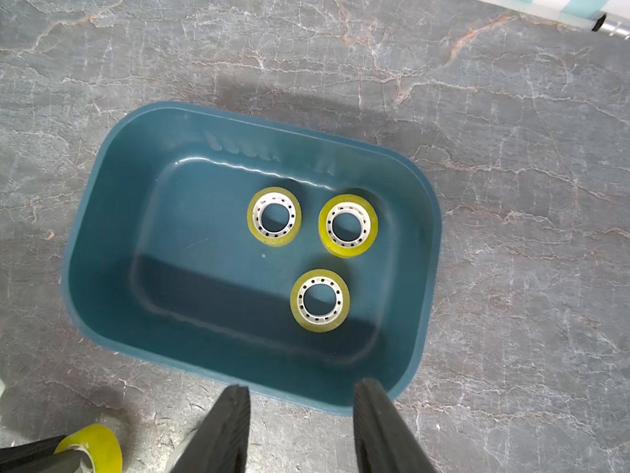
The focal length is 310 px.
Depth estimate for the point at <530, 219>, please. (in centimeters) Somewhere near 28.1cm.
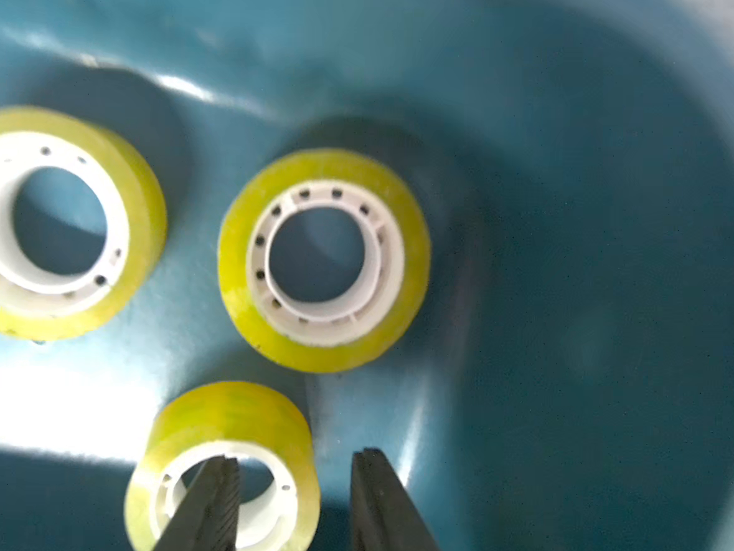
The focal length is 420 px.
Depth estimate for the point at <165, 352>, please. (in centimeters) Somewhere near 10.5cm.
